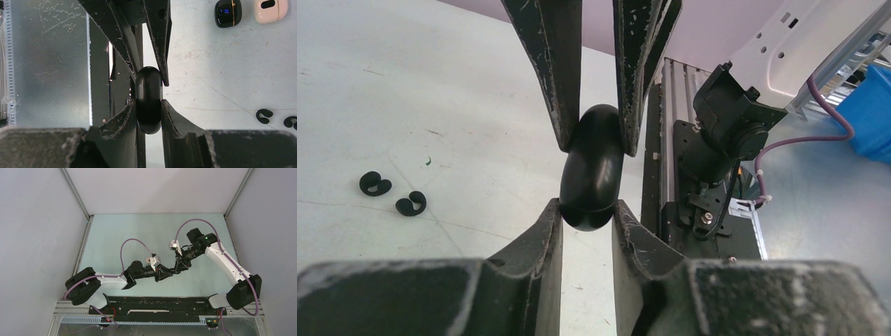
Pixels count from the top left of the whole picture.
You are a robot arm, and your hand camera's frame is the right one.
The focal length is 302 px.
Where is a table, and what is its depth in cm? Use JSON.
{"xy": [402, 84], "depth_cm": 40.3}
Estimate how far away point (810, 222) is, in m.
0.422
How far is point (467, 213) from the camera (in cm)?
30.9
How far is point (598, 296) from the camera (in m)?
0.288
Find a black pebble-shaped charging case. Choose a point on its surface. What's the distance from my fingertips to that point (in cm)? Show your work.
Where the fingertips would meet: at (591, 204), depth ≈ 14.9 cm
Black pebble-shaped charging case: at (595, 160), depth ≈ 12.5 cm
Forward = object depth - fingertip depth = 12.5 - 14.9 = -2.4 cm
Right of the fingertips ≈ 0.2 cm
Down from the fingertips ≈ -2.1 cm
Distance = √(forward² + right² + down²) = √((-2.4)² + 0.2² + (-2.1)²) = 3.2 cm
